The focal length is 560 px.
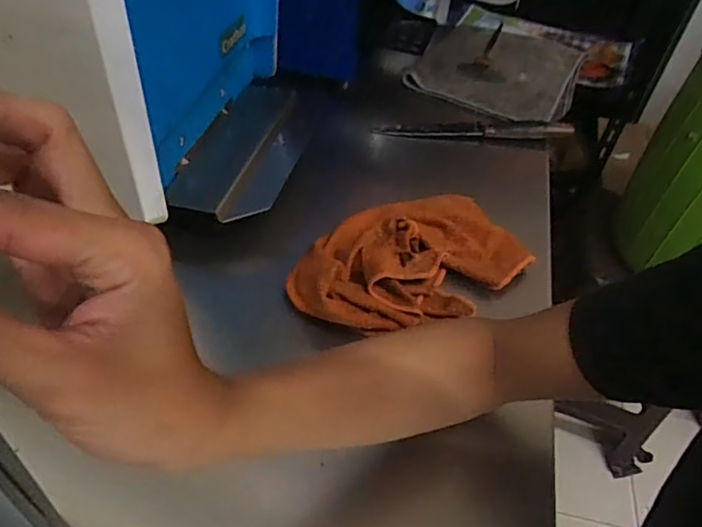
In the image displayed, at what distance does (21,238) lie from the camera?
0.502ft

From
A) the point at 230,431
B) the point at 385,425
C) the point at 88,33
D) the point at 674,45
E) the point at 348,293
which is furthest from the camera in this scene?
the point at 674,45

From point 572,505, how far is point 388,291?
3.133 feet

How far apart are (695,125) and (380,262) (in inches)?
25.80

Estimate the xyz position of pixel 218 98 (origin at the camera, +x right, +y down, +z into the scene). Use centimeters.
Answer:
(-13.5, -16.8, 57.2)

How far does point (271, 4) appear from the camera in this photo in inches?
22.07

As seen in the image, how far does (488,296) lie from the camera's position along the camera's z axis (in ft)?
1.618

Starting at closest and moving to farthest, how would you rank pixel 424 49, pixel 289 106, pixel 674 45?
pixel 289 106
pixel 424 49
pixel 674 45

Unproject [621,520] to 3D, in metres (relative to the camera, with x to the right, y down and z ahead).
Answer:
(0.547, 0.520, 1.130)

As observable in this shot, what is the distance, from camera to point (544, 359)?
0.327m

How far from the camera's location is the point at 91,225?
166 mm

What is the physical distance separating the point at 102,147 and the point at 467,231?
31.0 centimetres

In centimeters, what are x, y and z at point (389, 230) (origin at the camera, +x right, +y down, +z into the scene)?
(3.4, -3.0, 50.0)

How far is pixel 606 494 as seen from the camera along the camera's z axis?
1150 mm

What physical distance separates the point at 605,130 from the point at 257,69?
1138mm

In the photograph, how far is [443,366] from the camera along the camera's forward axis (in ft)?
1.024

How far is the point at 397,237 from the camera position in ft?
1.589

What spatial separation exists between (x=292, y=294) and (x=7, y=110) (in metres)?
0.310

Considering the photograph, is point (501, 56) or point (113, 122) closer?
point (113, 122)

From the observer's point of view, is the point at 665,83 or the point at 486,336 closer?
the point at 486,336

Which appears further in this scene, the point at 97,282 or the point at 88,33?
the point at 88,33

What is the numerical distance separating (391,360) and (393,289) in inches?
6.41

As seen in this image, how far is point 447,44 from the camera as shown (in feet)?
2.549
